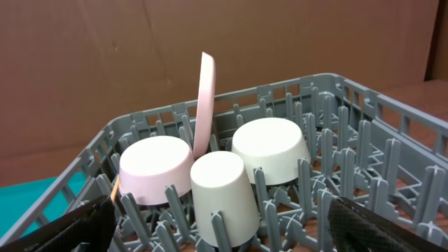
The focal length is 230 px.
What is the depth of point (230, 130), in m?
0.505
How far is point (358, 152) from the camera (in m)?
0.319
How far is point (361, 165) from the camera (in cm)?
32.1
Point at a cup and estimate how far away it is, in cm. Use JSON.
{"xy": [220, 189], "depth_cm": 21.2}
